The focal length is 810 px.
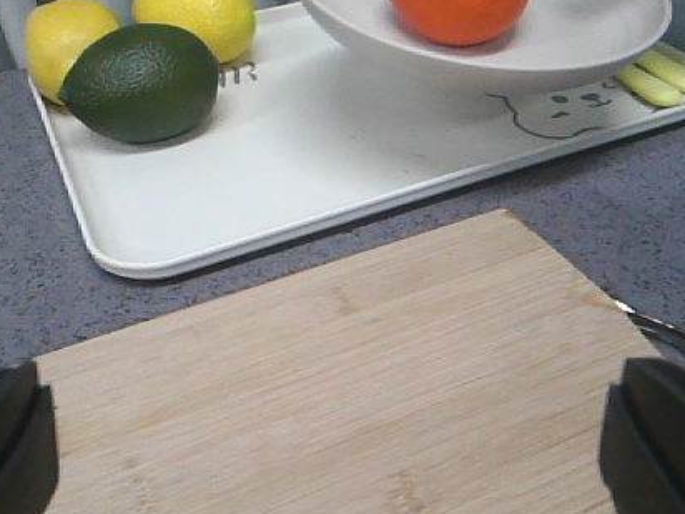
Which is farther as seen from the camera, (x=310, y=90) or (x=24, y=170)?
(x=310, y=90)

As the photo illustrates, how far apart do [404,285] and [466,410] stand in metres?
0.070

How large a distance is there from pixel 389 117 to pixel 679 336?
0.218 metres

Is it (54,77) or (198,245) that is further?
(54,77)

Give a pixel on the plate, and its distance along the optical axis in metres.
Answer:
(594,20), 0.444 metres

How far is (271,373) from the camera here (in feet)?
0.998

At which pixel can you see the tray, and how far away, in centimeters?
(293,143), 46.2 centimeters

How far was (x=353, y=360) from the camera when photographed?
1.012 feet

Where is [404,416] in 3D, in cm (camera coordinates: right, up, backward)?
(2.2, -5.5, -28.7)

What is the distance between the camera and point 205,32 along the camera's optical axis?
0.508 metres

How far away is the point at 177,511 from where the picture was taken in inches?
10.20

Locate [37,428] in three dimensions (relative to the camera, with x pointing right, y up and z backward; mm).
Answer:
(-35, -20, -95)

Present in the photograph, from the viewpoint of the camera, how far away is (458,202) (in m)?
0.416

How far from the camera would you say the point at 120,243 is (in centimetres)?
39.2

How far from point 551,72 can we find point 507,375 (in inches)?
5.36

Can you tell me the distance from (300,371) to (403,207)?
138 millimetres

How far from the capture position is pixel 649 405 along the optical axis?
9.4cm

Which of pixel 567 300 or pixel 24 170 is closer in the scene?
pixel 567 300

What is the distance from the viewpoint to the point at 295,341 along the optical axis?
12.49 inches
